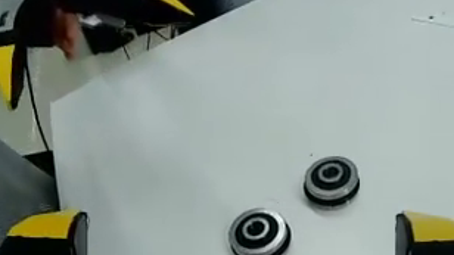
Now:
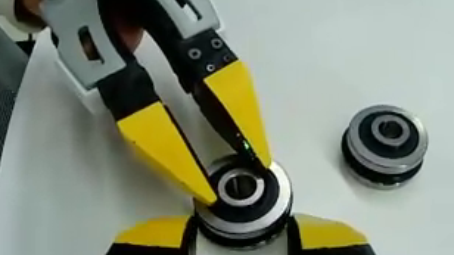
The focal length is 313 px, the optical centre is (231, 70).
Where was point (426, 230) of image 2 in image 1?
[367, 227]
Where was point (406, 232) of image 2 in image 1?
[353, 231]
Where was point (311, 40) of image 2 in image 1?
[268, 121]
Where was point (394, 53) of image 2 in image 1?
[330, 114]
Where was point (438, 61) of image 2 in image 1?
[364, 109]
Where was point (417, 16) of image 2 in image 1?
[346, 75]
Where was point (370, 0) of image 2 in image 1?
[308, 72]
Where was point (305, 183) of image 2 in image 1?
[283, 219]
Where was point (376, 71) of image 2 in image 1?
[318, 132]
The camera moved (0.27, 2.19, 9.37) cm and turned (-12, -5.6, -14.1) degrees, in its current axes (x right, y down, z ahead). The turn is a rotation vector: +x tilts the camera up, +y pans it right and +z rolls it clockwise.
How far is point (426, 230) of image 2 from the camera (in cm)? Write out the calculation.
In image 1: (367, 227)
Lens distortion: too large to triangulate
Depth by eye ≈ 10.8 cm
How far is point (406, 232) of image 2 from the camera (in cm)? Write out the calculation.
In image 1: (353, 231)
Lens distortion: too large to triangulate
Depth by eye ≈ 11.0 cm
